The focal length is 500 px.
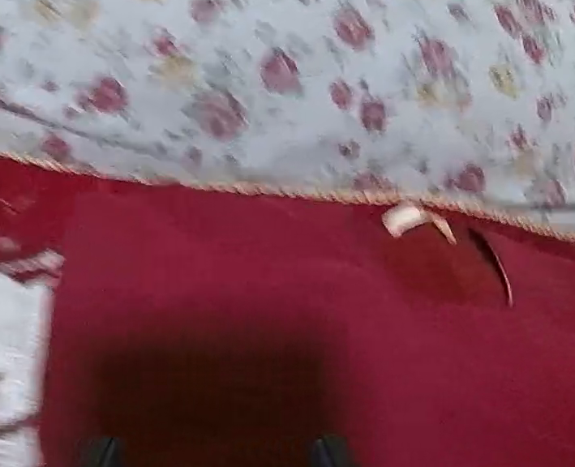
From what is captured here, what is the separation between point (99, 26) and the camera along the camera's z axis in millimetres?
287

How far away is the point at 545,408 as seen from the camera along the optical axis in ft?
0.635

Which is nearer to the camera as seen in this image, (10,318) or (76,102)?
(10,318)

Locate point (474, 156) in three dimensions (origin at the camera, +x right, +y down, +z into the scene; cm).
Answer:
(13.8, -6.0, 34.7)

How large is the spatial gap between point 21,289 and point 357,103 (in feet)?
0.771

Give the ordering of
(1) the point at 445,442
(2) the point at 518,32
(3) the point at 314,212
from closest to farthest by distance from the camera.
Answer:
(1) the point at 445,442, (3) the point at 314,212, (2) the point at 518,32

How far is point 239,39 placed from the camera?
30.4 centimetres

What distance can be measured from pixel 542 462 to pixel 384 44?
0.872 feet

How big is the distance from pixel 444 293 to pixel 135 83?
223mm

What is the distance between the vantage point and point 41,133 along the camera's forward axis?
0.301 metres

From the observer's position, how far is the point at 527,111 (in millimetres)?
344

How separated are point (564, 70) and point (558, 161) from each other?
0.076 m

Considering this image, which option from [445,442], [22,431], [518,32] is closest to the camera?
[22,431]

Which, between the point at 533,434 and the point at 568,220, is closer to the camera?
the point at 533,434

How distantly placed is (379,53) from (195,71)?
122 mm

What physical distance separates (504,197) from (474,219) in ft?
0.126

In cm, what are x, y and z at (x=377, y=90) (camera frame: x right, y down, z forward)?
(6.2, -9.7, 32.4)

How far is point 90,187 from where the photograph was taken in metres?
0.293

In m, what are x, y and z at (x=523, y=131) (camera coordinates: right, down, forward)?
(0.180, -0.083, 0.347)

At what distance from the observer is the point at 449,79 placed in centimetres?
33.0

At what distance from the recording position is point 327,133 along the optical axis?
0.328 metres

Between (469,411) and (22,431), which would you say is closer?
(22,431)

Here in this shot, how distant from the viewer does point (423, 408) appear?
176 millimetres
